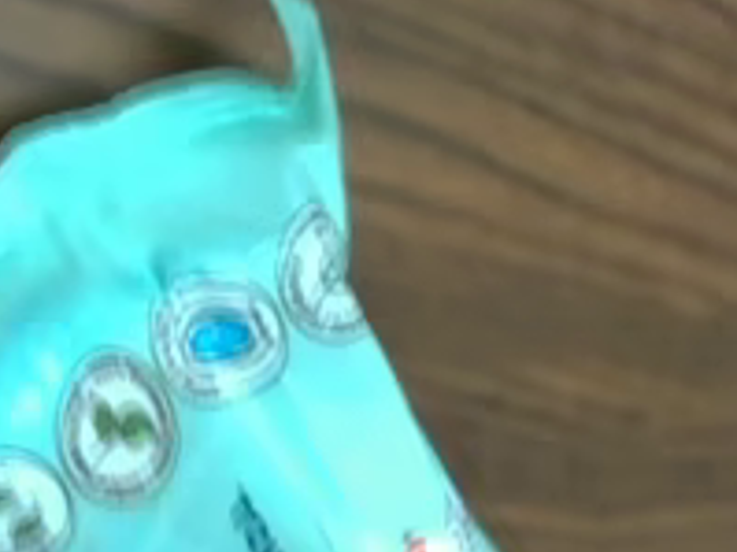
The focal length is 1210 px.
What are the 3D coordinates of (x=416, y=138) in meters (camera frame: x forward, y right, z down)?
(0.169, 0.006, -0.018)

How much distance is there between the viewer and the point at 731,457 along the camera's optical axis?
0.224m

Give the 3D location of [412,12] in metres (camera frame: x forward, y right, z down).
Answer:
(0.165, 0.005, -0.034)

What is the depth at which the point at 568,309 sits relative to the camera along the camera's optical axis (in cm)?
19.3

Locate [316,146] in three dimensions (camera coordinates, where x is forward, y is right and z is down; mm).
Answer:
(130, -6, -14)

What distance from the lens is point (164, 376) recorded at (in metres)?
0.115

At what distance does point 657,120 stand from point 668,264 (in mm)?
24

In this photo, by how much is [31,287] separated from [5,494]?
0.067 feet

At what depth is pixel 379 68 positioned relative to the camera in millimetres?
163

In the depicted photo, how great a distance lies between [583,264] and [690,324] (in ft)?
0.096

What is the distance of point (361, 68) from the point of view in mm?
161

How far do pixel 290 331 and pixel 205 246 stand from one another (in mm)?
12

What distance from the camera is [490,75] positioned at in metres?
0.175

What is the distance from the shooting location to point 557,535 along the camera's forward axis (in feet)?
0.660

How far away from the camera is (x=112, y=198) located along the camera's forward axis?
0.120m

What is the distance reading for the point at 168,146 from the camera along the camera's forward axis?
0.406 feet
